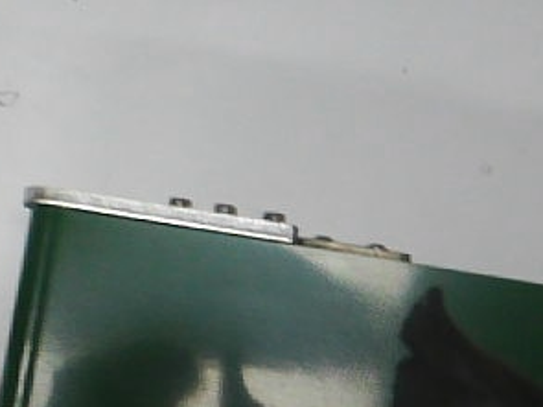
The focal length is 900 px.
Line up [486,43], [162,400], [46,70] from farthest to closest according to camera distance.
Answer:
[486,43], [46,70], [162,400]

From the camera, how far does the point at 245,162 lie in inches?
13.22

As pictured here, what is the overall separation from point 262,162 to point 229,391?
0.11 m

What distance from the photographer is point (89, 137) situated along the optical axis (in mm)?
329

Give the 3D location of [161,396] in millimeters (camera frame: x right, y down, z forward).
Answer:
(-31, 54, 253)

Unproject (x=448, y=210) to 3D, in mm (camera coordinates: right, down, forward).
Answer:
(64, 3, 342)

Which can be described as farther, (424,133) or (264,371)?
(424,133)

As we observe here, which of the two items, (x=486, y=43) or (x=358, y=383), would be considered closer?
(x=358, y=383)

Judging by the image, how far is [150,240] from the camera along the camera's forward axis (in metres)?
0.26

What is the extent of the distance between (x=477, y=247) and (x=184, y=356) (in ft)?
0.43

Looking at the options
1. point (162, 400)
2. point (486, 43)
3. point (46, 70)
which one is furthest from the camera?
point (486, 43)

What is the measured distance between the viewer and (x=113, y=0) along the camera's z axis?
340mm

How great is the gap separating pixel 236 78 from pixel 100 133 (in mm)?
56

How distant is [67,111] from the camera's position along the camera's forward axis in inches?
12.99

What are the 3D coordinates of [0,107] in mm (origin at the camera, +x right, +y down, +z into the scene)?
(-101, -36, 327)

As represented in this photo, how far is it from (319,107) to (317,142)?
1.4cm

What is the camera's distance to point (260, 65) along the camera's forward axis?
1.127 feet

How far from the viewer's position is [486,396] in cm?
10.5

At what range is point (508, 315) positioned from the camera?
0.883ft

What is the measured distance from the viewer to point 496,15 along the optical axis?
0.36 m

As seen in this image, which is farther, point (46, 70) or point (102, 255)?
point (46, 70)

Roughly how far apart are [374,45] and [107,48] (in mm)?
101

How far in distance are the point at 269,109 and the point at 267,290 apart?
3.89 inches
